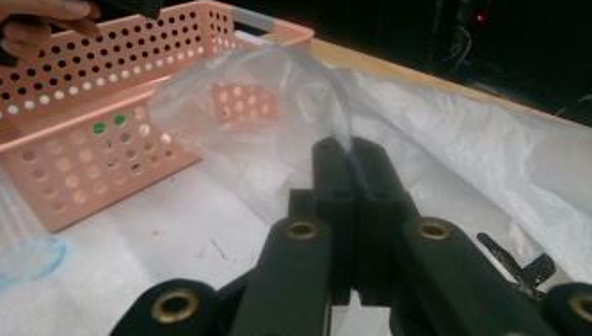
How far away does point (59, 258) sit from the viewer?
0.27m

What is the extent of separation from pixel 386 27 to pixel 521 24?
632 millimetres

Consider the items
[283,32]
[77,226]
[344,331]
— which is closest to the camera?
[344,331]

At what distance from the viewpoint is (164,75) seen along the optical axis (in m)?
0.50

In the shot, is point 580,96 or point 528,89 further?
point 528,89

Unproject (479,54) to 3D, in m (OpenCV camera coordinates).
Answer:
(0.893, -0.555, 1.822)

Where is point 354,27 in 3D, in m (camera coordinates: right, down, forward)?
(0.232, -0.553, 1.494)

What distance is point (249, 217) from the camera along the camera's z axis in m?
0.29

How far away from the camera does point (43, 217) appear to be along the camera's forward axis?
0.913 feet

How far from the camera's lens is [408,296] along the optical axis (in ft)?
0.24

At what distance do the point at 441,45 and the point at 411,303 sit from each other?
6.432ft

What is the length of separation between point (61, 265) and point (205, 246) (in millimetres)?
95

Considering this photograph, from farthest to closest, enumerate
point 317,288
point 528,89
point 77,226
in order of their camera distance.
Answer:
point 528,89 → point 77,226 → point 317,288

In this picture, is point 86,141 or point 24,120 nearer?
point 86,141

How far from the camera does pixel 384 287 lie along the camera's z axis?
8.1cm

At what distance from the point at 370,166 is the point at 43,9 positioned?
340 millimetres

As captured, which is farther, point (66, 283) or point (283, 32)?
point (283, 32)

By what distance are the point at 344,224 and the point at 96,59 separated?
44.4cm

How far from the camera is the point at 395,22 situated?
58.79 inches

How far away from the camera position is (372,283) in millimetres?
82

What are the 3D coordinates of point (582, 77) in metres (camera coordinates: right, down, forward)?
(1.097, -0.348, 1.411)

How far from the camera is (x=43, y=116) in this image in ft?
1.39

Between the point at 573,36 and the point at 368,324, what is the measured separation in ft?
5.47
